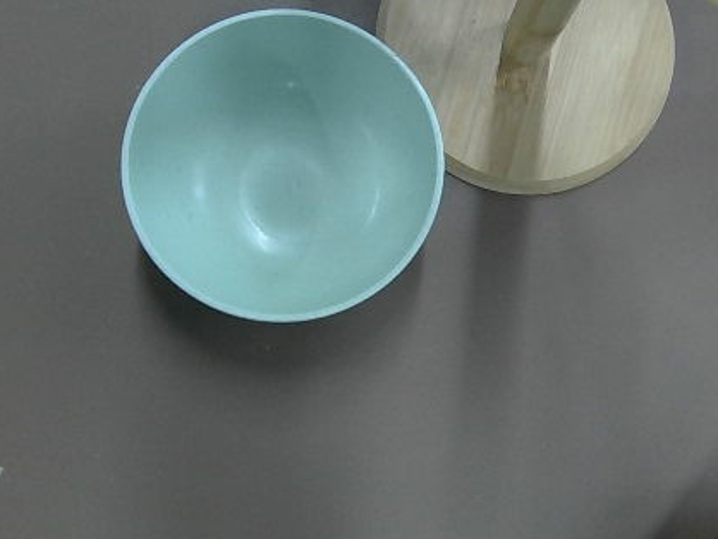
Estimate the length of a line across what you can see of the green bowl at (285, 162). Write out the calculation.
Real span ≈ 13.5 cm
Opposite edges: (121, 166), (444, 166)
Span in the image = 444 − 121 = 323 px
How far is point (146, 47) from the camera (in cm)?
39.8
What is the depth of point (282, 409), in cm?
37.9
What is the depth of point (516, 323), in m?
0.391
